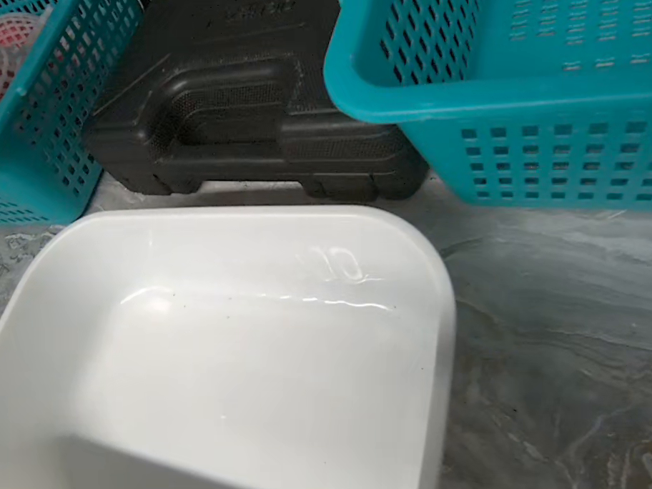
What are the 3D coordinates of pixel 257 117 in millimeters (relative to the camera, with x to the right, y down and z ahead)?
(-45, -73, 308)

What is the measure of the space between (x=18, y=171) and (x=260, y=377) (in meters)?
0.222

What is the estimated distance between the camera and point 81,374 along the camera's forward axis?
0.952 feet

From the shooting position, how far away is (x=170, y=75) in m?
0.311

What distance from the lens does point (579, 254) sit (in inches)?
9.29

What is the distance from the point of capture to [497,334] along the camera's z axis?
22.9 centimetres

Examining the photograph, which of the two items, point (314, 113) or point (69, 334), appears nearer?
point (314, 113)

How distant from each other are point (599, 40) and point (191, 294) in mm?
270

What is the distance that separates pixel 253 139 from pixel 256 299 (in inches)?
4.09

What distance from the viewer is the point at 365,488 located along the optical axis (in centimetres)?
21.2

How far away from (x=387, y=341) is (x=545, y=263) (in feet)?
0.269

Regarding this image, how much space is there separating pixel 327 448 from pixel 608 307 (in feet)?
0.456

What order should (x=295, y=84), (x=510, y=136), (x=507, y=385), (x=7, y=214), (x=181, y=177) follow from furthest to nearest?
1. (x=7, y=214)
2. (x=181, y=177)
3. (x=295, y=84)
4. (x=507, y=385)
5. (x=510, y=136)

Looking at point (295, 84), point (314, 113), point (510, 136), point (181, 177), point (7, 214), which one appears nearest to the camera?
point (510, 136)

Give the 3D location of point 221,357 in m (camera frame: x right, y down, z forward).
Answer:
(-0.061, 0.061, 0.268)

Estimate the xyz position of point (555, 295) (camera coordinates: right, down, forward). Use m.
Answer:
(0.104, 0.023, 0.230)

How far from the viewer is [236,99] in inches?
11.92

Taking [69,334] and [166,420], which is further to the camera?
[69,334]

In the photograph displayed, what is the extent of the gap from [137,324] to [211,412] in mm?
88

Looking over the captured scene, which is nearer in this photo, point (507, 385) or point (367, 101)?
point (367, 101)

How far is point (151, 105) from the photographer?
308 mm

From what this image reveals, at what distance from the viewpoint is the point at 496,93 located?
0.528 feet

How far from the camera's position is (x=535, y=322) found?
22.7 centimetres
